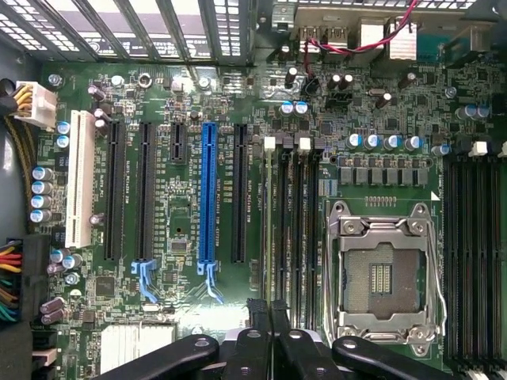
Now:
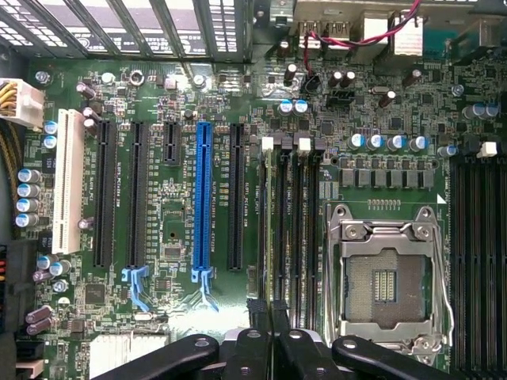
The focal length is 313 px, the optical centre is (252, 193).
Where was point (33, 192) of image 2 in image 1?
[46, 189]
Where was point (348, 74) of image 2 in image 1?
[346, 76]
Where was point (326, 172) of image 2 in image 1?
[325, 170]
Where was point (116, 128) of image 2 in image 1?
[125, 128]
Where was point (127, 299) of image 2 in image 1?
[136, 291]
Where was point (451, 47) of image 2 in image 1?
[444, 51]
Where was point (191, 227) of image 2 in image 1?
[196, 223]
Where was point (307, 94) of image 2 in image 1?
[307, 96]
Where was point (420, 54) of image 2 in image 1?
[414, 58]
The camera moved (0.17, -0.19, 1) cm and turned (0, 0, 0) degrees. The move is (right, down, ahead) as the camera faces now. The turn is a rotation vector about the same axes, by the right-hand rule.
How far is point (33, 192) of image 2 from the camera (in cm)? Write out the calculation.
Same point in image 1: (46, 189)
Lens distortion: small
Corrected for the turn = (46, 189) rotated by (0, 0, 0) degrees = (46, 189)
Disparity in x = 46 - 33 = 13 px
Pixels from centre = 46 - 252 = -206 px
Depth = (focal length * move right - pixels from centre * move ahead) / disparity = (313 * 0.17 - (-206) * 1) / 13 = (53.21 - (-206)) / 13 = 259.21 / 13 = 19.9 cm
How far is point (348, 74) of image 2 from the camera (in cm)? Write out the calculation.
Same point in image 1: (346, 76)
Lens distortion: small
Corrected for the turn = (346, 76) rotated by (0, 0, 0) degrees = (346, 76)
Disparity in x = 346 - 348 = -2 px, too small to triangulate
Depth ~ 19.2 cm
